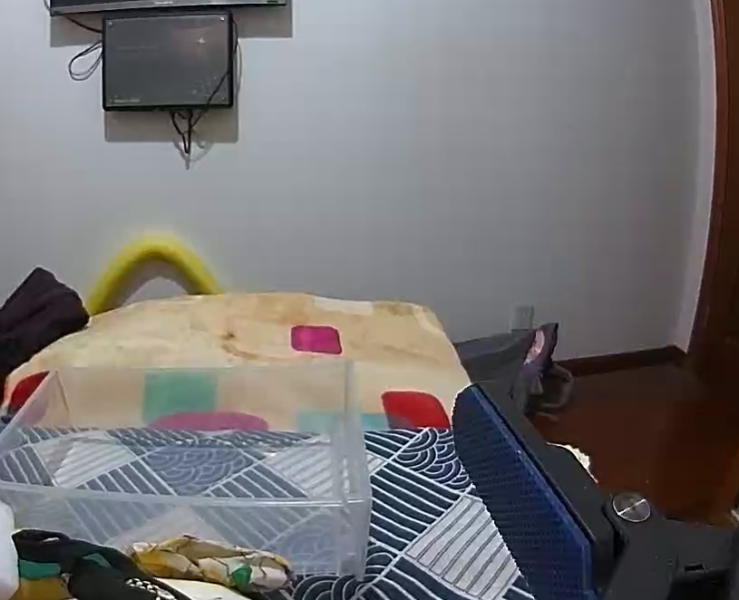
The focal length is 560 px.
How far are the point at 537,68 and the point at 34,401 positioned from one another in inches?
71.44

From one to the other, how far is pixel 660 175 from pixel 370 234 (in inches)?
47.89

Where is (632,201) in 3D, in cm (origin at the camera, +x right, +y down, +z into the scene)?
(103.6, -33.3, 197.6)

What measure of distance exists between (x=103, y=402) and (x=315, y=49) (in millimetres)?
1411

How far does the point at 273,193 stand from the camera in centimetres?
167.5

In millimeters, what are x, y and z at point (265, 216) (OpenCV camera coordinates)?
(-319, -258, 1691)

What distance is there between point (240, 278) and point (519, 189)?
97.9 cm

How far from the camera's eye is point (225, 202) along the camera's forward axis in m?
1.65

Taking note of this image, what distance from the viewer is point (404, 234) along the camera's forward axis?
1809mm

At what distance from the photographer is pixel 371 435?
1.577 ft

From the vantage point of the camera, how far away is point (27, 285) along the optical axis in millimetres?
969

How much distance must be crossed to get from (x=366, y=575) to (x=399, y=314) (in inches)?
30.25

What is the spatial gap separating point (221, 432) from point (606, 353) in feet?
6.69

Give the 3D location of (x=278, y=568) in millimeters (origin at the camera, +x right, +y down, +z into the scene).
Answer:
(-40, 144, 272)

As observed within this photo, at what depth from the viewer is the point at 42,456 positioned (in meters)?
0.40

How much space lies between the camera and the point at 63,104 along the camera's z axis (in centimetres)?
144.1

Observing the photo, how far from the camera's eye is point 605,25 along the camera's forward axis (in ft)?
5.74

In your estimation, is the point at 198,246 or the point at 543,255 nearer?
the point at 198,246

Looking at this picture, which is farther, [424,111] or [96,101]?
[424,111]

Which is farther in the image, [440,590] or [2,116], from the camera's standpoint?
[2,116]

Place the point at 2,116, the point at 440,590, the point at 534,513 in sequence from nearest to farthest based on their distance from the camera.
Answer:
the point at 534,513 → the point at 440,590 → the point at 2,116

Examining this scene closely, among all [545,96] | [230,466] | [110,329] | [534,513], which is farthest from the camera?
[545,96]

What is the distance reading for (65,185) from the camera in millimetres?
1519
